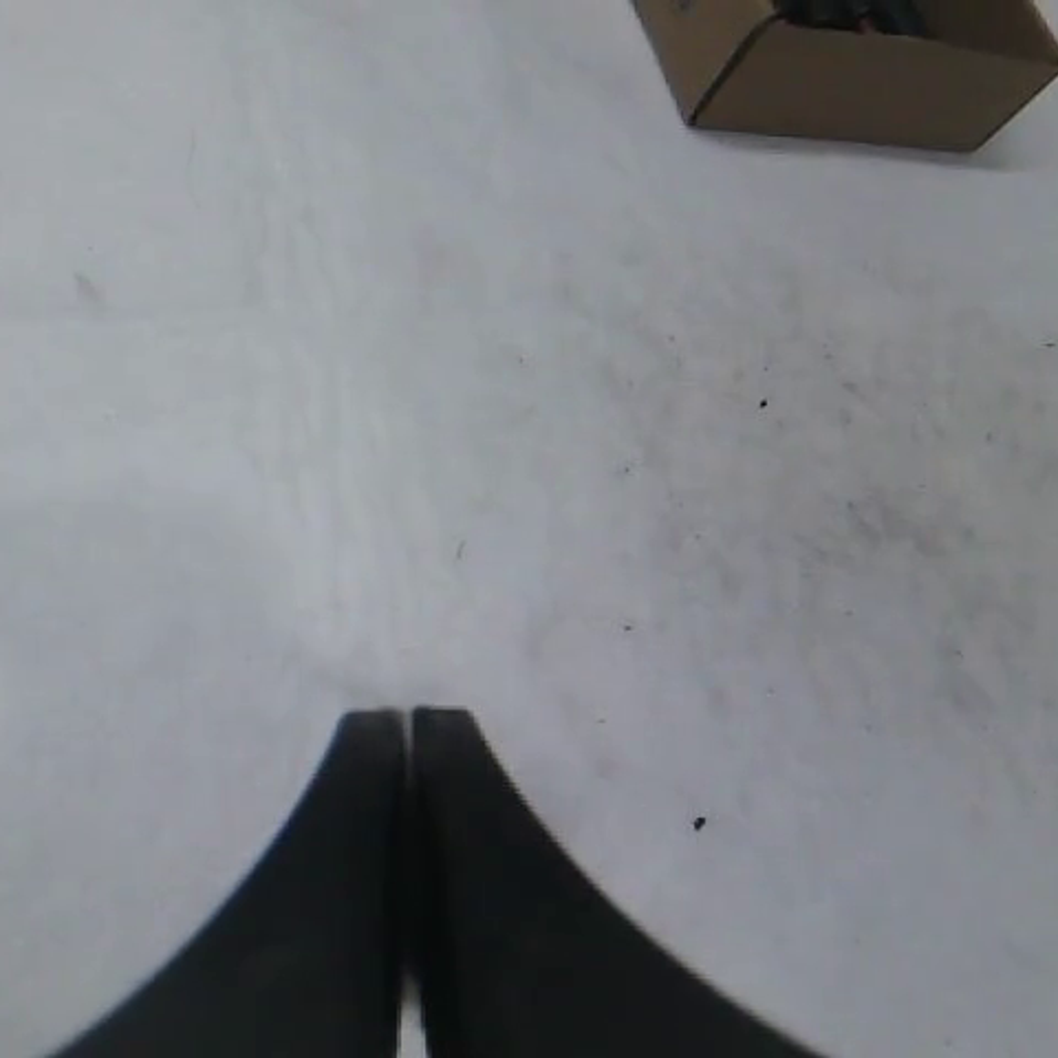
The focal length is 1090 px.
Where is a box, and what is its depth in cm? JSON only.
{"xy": [746, 71], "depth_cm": 38.8}
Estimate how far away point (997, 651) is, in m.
0.336
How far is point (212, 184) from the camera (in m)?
0.322
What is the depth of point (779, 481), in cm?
34.1
